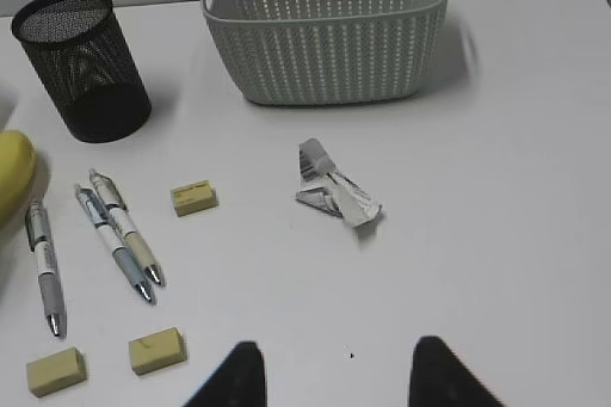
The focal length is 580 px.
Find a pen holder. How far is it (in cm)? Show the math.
Position in the image: (81, 66)
Edges: (41, 83), (129, 49)
Apparent size = √((129 - 41)² + (83 - 49)²) = 94 px
True size ≈ 7.4 cm
Distance = focal length × true size / apparent size = 580 × 7.4 / 94 = 45.7 cm
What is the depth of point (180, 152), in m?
0.497
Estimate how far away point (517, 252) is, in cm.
40.7
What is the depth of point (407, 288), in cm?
39.6
